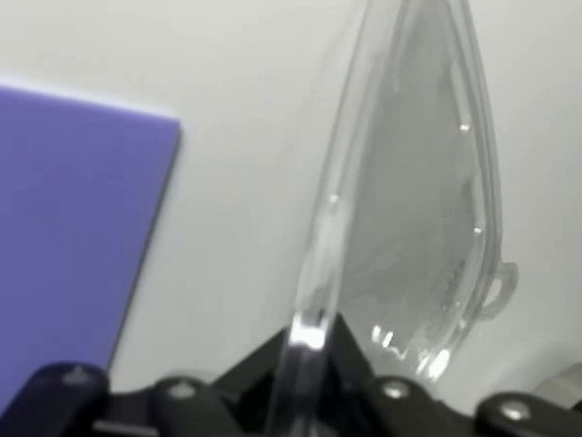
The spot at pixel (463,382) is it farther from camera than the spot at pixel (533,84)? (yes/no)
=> Yes.
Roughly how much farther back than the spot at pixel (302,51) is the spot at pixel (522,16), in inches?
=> 2.1 inches.
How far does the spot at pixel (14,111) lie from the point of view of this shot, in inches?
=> 5.5 inches.
